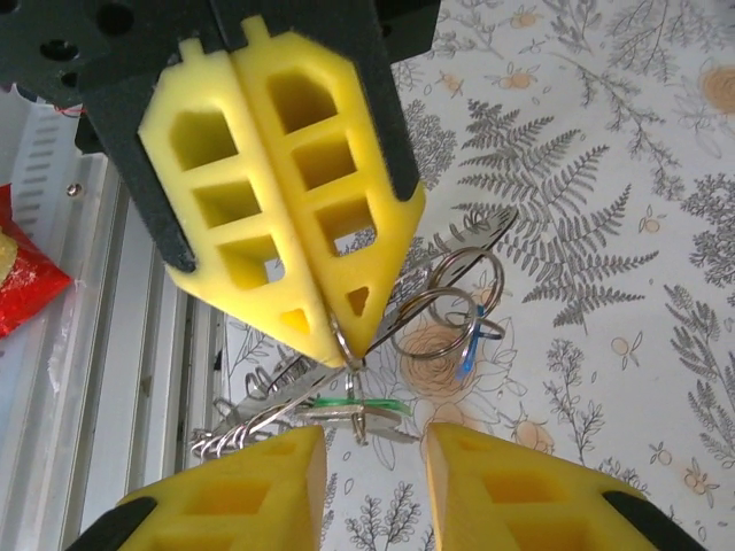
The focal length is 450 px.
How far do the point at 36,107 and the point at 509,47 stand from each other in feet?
1.133

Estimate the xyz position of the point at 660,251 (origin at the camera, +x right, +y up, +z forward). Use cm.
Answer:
(15.6, 1.2, 23.8)

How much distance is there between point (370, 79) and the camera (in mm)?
77

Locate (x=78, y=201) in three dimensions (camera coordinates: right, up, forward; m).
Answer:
(-0.190, 0.048, 0.289)

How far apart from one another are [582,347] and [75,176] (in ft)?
1.083

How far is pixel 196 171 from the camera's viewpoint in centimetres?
7.8

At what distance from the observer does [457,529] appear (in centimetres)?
6.6

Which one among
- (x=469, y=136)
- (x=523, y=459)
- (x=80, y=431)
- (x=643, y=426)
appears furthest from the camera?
(x=469, y=136)

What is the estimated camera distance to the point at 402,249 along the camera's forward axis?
8.6cm

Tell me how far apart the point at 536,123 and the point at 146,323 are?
26.3 centimetres

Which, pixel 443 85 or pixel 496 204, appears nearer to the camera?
pixel 496 204

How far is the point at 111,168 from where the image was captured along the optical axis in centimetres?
29.7

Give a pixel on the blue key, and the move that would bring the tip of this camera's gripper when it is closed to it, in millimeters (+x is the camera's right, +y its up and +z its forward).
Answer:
(467, 359), offset (48, -7, 132)

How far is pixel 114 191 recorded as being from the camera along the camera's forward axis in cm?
29.0

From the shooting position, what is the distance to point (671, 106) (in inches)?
10.80

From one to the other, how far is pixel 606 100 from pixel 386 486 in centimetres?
26.3

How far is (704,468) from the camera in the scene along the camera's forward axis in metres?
0.197

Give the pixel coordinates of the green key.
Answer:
(365, 404)

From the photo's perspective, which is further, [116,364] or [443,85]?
[443,85]
